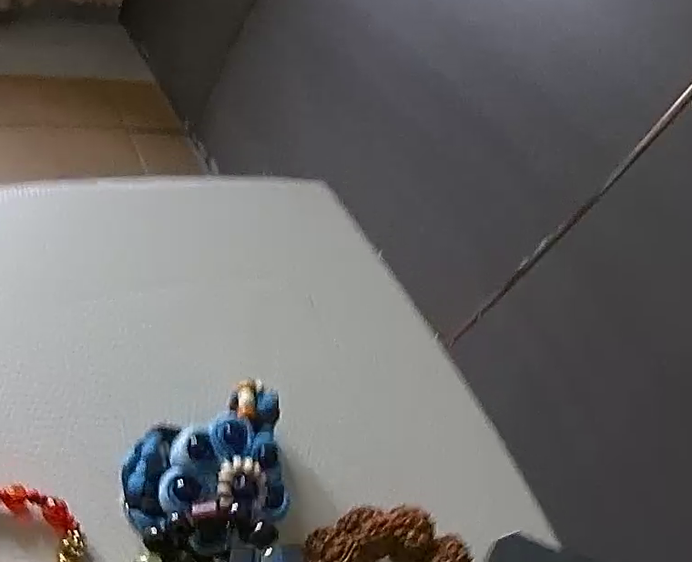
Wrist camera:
Where along the depth axis is pixel (475, 523), counting from the camera? Reply in plain English.
In camera coordinates, pixel (475, 523) has a depth of 192 mm.
Estimate the true distance between pixel (371, 453) and pixel (638, 464). Reply in plain English.
The distance of pixel (371, 453) from pixel (638, 464) is about 458 mm.
the depth at pixel (625, 414)? Reply in plain English.
The camera sees pixel (625, 414) at a depth of 529 mm.
Order pixel (177, 64) and pixel (364, 388) by distance to the camera: which is closest? Reply in plain English.
In the depth comparison of pixel (177, 64) and pixel (364, 388), the closer one is pixel (364, 388).
pixel (638, 464) further than 1100 mm from cam
Write 1 for yes and 0 for no.
0
ok so pixel (371, 453) and pixel (597, 552), which one is further away from the camera in this shot
Reply in plain English.
Of pixel (371, 453) and pixel (597, 552), the one with the larger depth is pixel (597, 552).
How distant is pixel (364, 388) from pixel (177, 64)? Reply in plain English.
From pixel (177, 64) to pixel (364, 388) it is 1179 mm.
Pixel (475, 523) is how far from pixel (597, 552)? Reply in plain English.
The actual distance between pixel (597, 552) and pixel (475, 523) is close to 469 mm.
